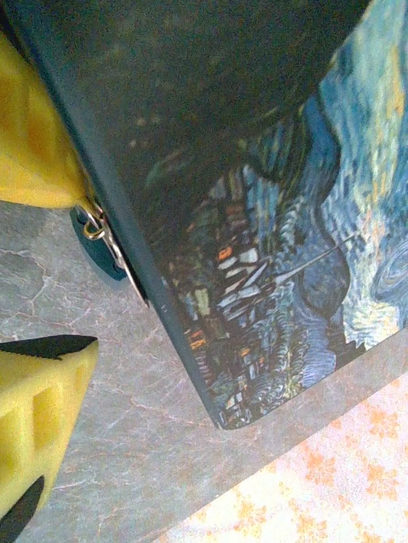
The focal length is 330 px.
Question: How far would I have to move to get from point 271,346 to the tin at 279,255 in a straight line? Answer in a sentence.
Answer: The distance from point 271,346 to the tin at 279,255 is 1.1 inches.

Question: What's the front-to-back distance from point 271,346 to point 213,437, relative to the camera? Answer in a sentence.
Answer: In this image, point 213,437 is behind point 271,346 by roughly 9.6 inches.

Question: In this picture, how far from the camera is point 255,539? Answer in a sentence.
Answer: As far as I can tell, point 255,539 is 21.0 inches from the camera.

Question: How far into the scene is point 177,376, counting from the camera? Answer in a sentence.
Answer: The camera is separated from point 177,376 by 8.9 inches.

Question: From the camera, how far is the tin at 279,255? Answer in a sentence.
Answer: The scene depth at the tin at 279,255 is 2.8 inches.

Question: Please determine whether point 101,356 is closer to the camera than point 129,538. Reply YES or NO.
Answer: YES

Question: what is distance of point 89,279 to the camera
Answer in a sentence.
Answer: The scene depth at point 89,279 is 5.7 inches.

